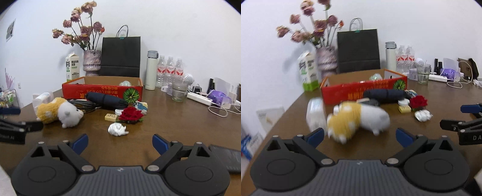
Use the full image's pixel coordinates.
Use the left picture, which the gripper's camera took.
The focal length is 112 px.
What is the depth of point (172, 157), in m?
0.066
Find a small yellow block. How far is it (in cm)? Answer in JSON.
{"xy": [110, 117], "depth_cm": 29.8}
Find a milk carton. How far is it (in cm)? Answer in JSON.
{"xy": [72, 68], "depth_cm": 63.6}
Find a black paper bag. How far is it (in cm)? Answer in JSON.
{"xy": [120, 56], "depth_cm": 64.1}
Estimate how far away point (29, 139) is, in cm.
19.7
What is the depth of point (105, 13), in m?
0.617
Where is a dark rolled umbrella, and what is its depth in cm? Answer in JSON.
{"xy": [105, 99], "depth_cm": 34.2}
